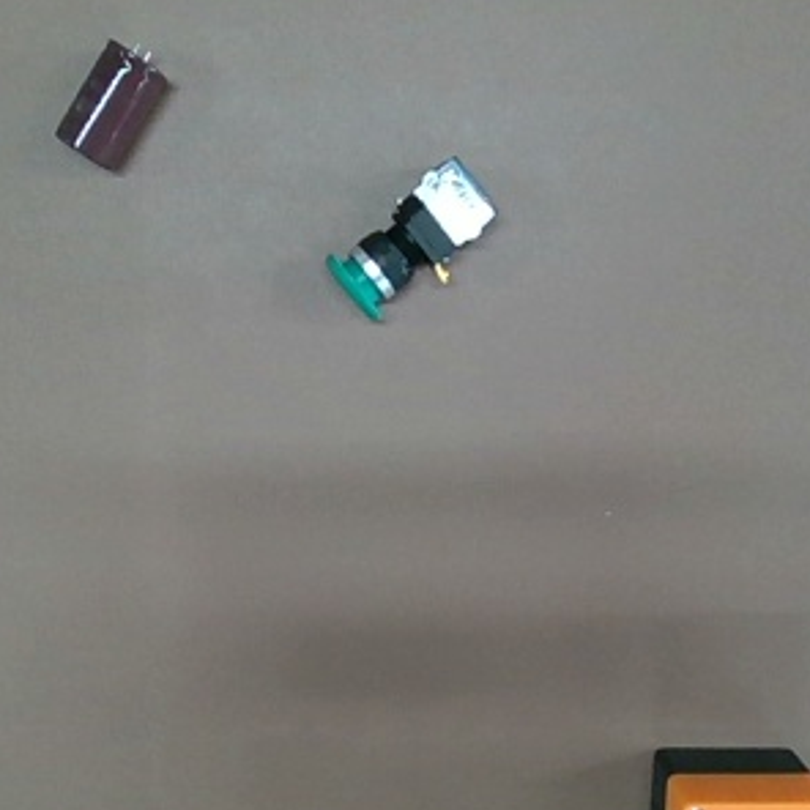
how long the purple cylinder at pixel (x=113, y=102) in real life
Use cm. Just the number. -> 5.4
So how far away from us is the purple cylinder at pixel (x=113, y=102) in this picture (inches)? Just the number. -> 18.9
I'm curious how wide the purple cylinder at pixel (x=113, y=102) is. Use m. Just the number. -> 0.033
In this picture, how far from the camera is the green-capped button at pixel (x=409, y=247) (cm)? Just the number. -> 49.4
